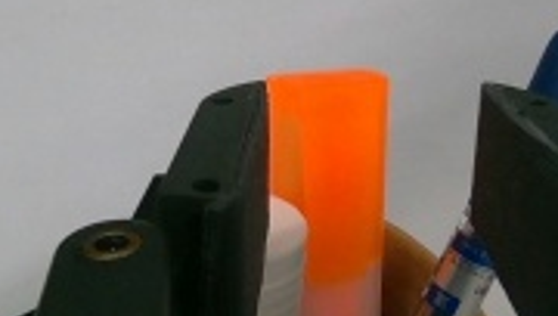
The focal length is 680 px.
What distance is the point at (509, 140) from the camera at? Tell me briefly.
Close to 95 mm.
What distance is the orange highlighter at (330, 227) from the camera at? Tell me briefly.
Close to 133 mm.
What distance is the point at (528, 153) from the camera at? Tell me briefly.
Close to 90 mm.
